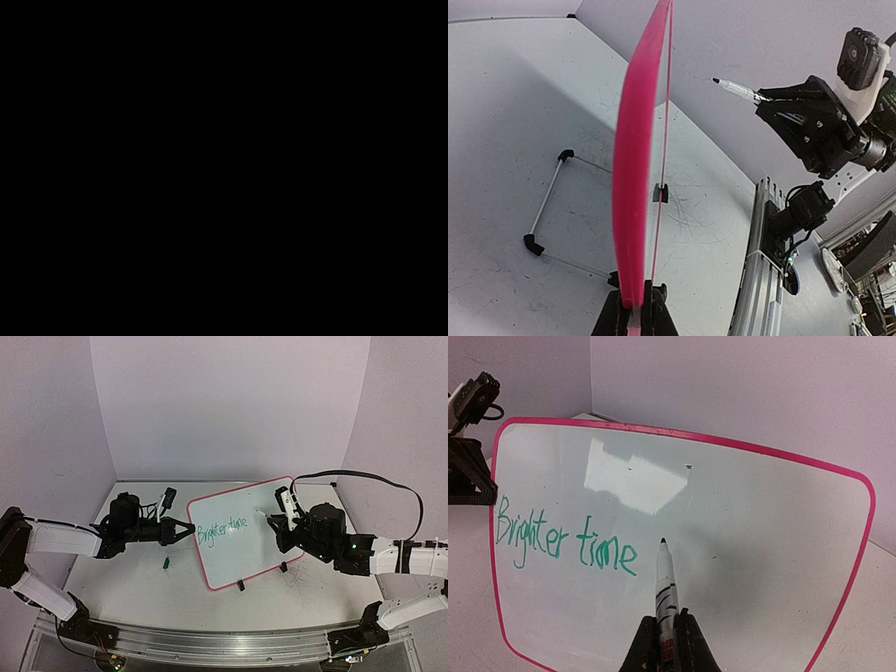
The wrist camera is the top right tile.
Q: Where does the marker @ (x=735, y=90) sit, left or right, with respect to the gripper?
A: Right.
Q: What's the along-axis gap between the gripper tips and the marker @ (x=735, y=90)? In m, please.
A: About 0.168 m.
